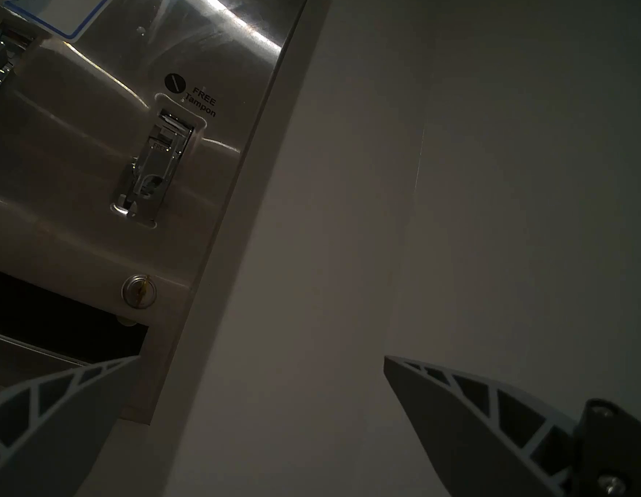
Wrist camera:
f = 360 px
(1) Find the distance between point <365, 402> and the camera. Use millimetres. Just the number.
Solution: 404
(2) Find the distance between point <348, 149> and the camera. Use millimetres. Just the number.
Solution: 440
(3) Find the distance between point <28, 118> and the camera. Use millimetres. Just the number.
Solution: 182
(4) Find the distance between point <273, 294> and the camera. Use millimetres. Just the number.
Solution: 344
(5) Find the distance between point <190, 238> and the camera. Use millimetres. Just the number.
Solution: 241
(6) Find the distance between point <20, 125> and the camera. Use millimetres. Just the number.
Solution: 179
